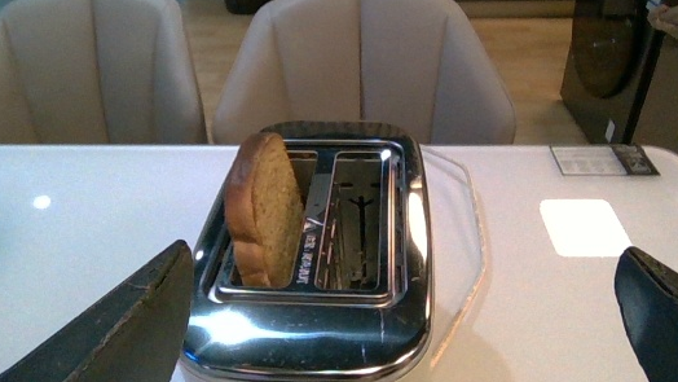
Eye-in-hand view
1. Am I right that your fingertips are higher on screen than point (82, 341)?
Yes.
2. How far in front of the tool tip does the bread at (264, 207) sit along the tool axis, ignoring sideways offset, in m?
Around 0.19 m.
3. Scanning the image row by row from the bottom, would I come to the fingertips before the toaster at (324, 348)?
No.
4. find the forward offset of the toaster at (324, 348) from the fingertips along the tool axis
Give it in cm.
Around 10 cm.
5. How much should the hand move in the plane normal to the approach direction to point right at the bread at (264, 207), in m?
0.07 m left, 0.13 m down.
